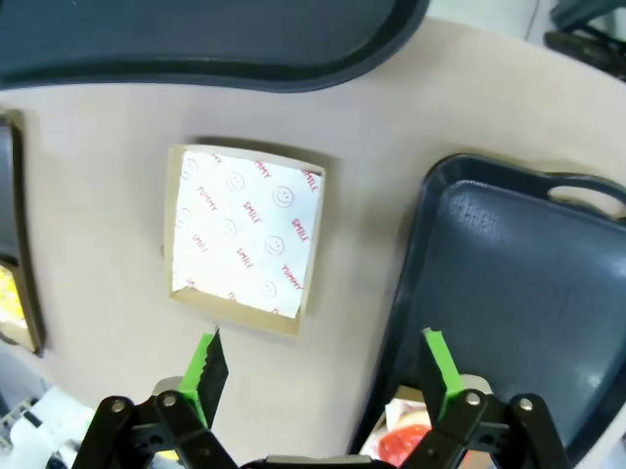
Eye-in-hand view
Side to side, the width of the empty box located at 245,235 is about 13.3 centimetres.
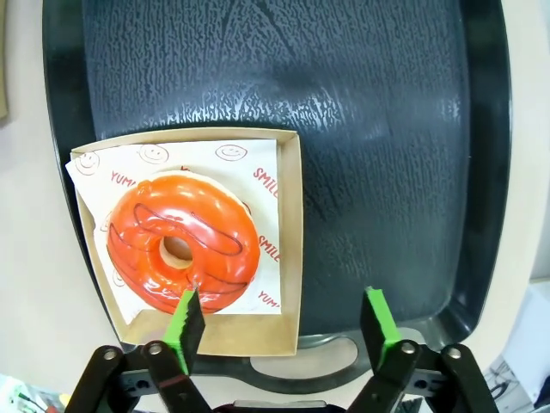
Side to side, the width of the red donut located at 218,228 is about 8.7 centimetres.
